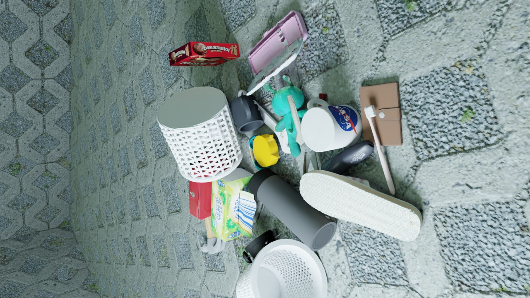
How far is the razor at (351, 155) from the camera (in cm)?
79.1
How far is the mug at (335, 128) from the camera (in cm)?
79.7
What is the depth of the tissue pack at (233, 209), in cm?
108.9
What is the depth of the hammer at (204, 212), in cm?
131.3
